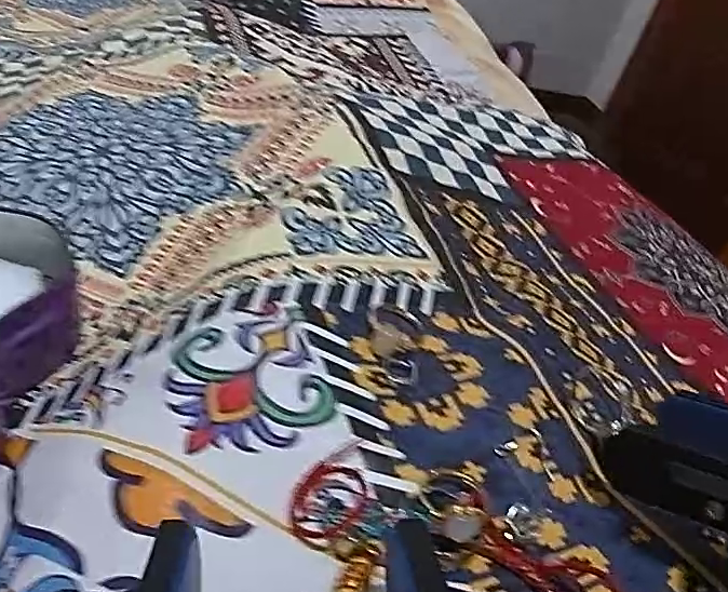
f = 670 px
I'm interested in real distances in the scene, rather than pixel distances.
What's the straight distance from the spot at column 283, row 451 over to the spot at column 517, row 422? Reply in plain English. About 7.0 cm.
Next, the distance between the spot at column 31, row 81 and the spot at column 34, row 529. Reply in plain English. Around 32.7 cm.
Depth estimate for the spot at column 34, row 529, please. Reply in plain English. It's roughly 13.8 cm from the lens.
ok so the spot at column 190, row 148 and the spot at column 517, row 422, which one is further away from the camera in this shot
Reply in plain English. It's the spot at column 190, row 148.
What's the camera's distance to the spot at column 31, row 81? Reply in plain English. Around 36.8 cm.
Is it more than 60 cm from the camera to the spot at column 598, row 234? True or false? false
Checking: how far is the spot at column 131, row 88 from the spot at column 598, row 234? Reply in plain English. About 25.9 cm apart.
